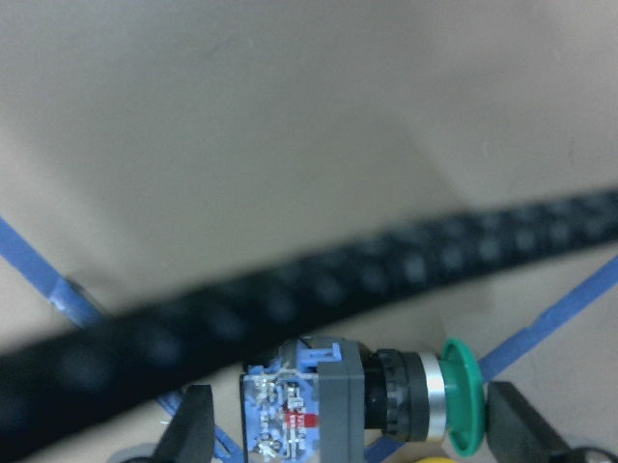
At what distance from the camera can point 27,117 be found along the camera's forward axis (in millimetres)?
146

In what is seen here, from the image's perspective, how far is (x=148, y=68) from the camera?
14.6 cm

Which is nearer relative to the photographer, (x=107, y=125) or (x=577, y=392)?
(x=107, y=125)

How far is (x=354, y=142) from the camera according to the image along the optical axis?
156 millimetres

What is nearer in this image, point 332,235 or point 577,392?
point 332,235

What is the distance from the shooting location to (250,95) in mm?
150

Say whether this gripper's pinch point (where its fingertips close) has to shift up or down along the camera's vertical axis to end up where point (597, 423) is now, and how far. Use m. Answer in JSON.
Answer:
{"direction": "down", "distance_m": 0.023}

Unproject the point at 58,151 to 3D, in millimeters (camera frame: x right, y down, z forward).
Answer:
(-84, -27, 149)

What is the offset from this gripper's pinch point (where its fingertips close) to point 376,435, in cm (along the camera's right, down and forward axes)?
(1.4, 2.4, 2.1)

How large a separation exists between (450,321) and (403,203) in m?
0.051

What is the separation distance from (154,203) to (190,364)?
0.062 meters

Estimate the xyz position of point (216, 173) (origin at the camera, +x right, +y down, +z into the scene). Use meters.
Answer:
(-0.033, -0.021, 0.155)

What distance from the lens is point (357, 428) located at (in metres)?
0.142

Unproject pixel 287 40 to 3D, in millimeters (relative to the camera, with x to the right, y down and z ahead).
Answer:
(-8, -63, 147)

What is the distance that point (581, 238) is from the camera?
0.170 meters

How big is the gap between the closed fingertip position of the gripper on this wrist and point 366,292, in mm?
37

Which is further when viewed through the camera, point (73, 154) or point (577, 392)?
point (577, 392)

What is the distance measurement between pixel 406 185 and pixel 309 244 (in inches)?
1.60

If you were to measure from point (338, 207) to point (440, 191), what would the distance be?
38mm

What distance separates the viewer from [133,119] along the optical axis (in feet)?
0.488

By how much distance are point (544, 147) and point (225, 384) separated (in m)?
0.148

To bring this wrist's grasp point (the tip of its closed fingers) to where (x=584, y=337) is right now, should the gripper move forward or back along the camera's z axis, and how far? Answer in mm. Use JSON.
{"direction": "forward", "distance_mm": 19}

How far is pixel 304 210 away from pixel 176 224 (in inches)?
1.78

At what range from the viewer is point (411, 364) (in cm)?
15.4

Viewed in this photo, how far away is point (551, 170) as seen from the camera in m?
0.164
